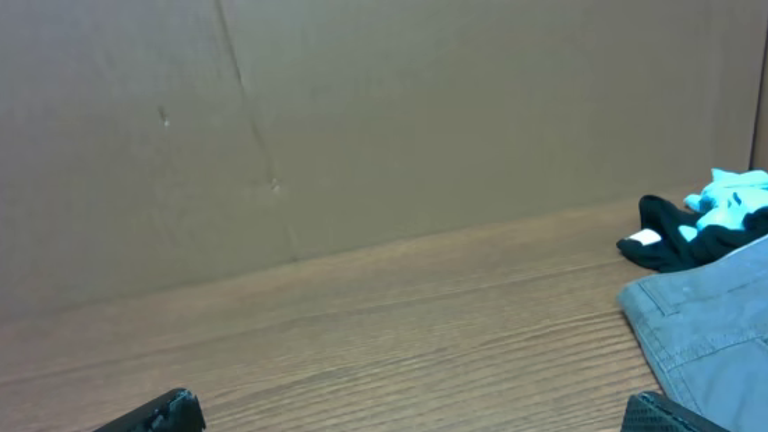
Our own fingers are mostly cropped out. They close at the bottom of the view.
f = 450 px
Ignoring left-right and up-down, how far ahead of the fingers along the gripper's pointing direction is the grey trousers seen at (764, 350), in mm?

Close to 174 mm.

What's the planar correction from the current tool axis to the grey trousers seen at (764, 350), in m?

It's 0.235 m right and 0.115 m down in the gripper's frame.

